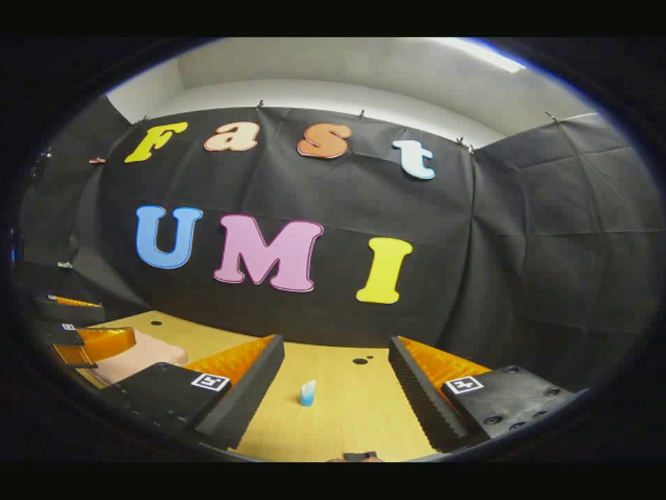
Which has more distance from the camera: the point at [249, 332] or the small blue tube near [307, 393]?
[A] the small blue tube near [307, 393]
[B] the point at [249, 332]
B
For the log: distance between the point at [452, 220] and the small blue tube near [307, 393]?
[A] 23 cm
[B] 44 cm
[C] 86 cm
C
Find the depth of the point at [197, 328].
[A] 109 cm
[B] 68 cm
B
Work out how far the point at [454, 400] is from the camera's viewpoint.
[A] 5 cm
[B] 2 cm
A
